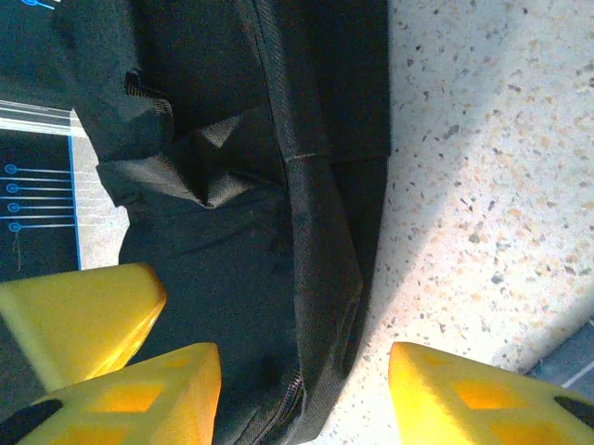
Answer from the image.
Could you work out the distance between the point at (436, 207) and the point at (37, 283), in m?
About 0.142 meters apart.
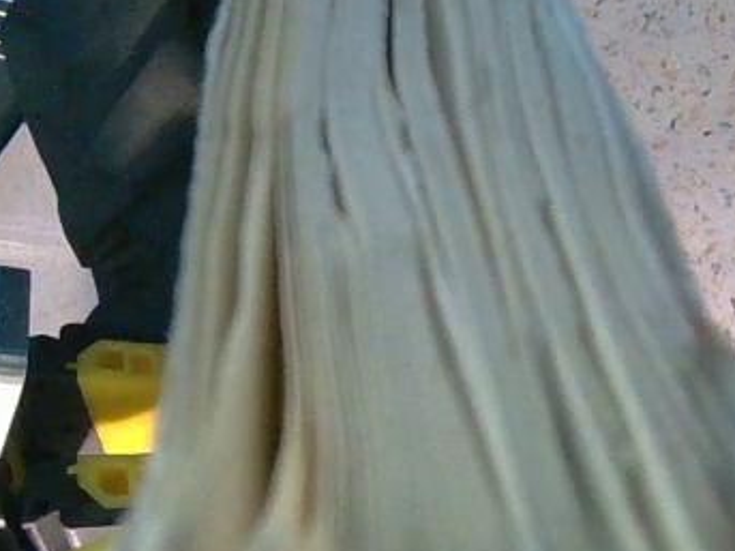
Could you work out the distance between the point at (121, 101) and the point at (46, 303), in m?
About 0.315 meters apart.
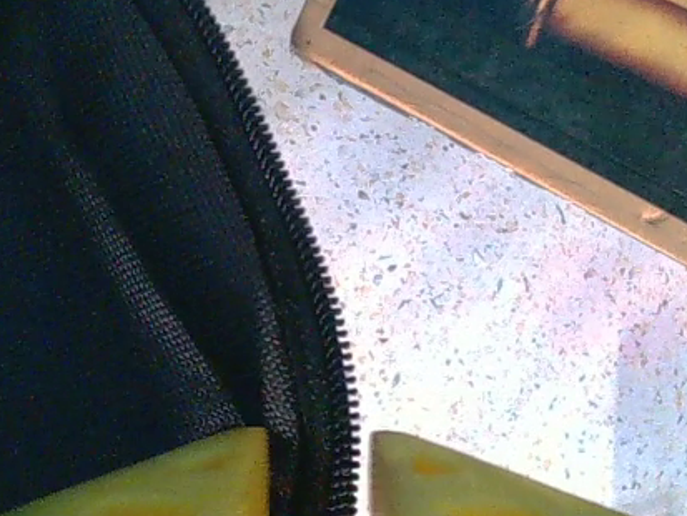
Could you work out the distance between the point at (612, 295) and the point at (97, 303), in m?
About 0.200 meters apart.
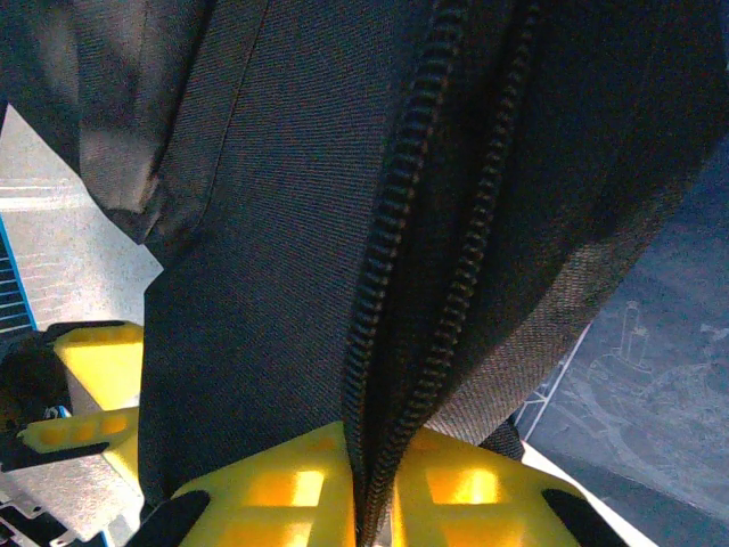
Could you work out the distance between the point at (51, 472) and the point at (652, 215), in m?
About 0.233 meters apart.
